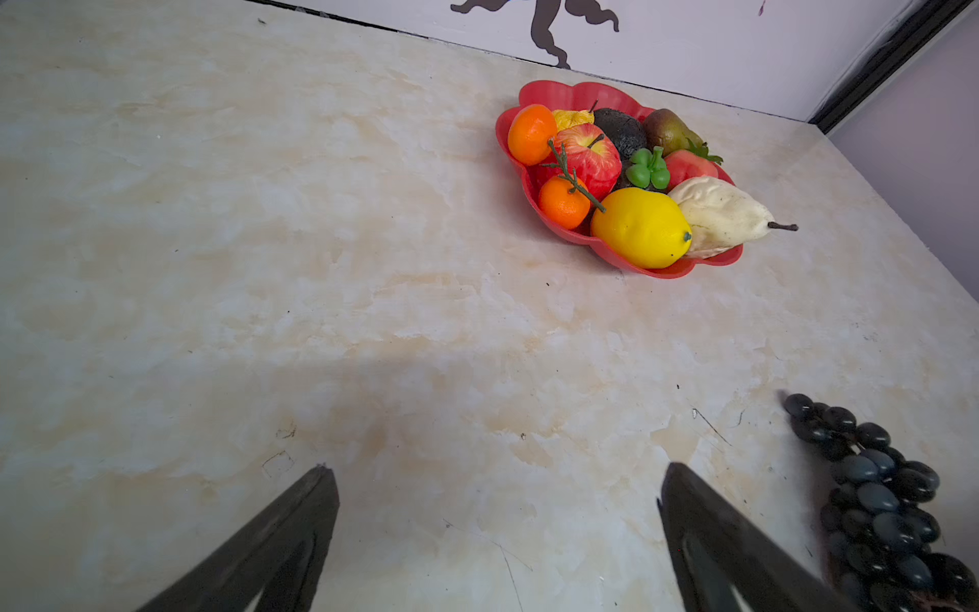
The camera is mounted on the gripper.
In this image, how far are the gripper's fingertips from the lemon @ [640, 226]? Measure in cm. Digits only. 22.3
is the orange @ [535, 126] on the gripper's right side
Write 1 for yes and 0 for no. 1
Could you work out how far sideways the hand needs to shift to line up with the red scalloped fruit bowl @ [552, 94]? Measure in cm. Digits only. Use signs: + is right. +6.4
For the tool to point directly at the orange @ [535, 126], does it move up or down in the camera picture? up
Wrist camera view: which way, up or down, to aim the gripper at the red scalloped fruit bowl @ [552, 94]? up
